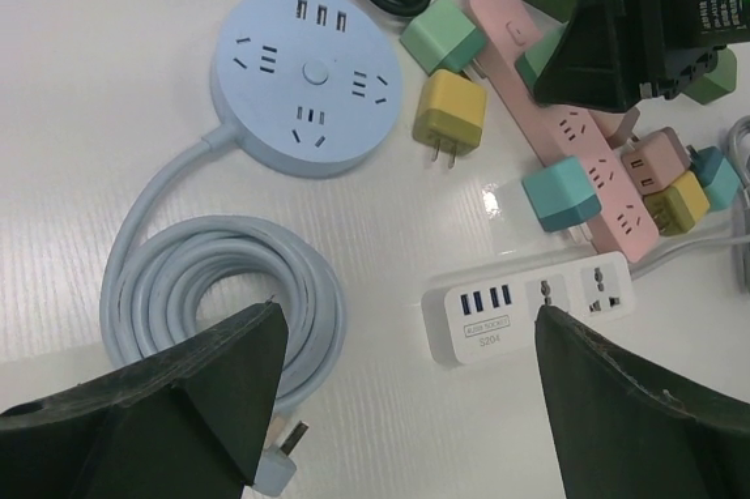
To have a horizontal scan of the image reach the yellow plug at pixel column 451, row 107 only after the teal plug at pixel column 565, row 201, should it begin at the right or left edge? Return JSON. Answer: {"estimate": "right"}
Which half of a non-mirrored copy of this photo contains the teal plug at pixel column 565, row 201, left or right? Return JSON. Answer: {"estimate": "right"}
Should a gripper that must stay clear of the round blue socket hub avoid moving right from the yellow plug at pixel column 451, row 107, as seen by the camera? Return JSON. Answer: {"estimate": "no"}
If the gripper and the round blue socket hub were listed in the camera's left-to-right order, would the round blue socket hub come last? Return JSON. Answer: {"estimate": "no"}
